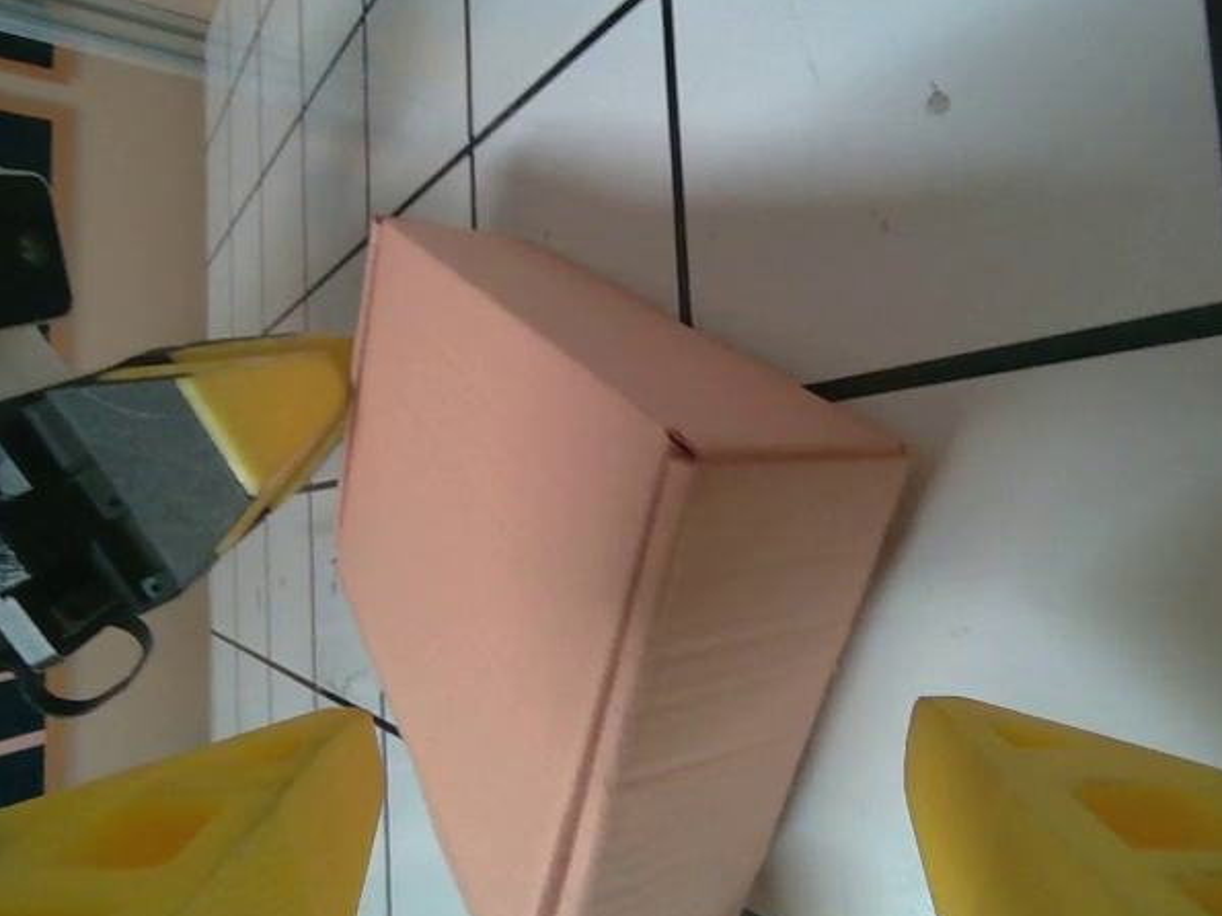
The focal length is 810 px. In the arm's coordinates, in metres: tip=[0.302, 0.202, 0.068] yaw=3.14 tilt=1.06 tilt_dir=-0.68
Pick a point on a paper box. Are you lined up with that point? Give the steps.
Paper box: pixel (611, 530)
Spot straight below the gripper: (935, 685)
Offset right in the picture ≈ -0.017 m
Offset up in the picture ≈ 0.025 m
Picture right, in the arm's axes = (cos(yaw), sin(yaw)) = (cos(3.14), sin(3.14)) = (-1.000, 0.002)
Picture up, in the arm's axes = (-sin(yaw), cos(yaw)) = (-0.002, -1.000)
Move = offset right × picture right + offset up × picture up = -0.017 × (-1.000, 0.002) + 0.025 × (-0.002, -1.000) = (0.017, -0.025) m
Target = tip + move = (0.302, 0.202) + (0.017, -0.025) = (0.319, 0.177) m
Distance to move = √(0.017² + (-0.025)²) = 0.030 m
Lined up (within 0.02 m)? 0.030 ≥ 0.02, so no
